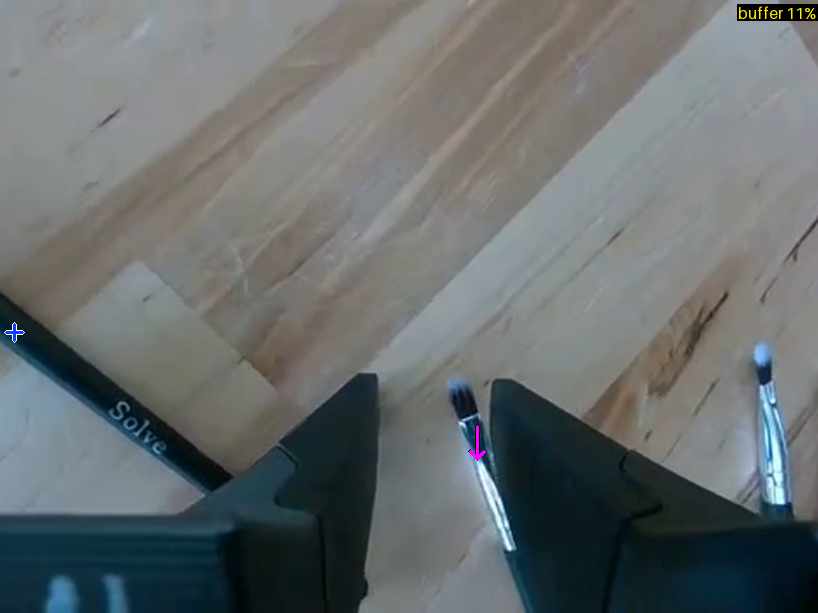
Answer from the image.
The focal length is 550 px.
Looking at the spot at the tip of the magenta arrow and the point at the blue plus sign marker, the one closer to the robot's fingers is the spot at the tip of the magenta arrow.
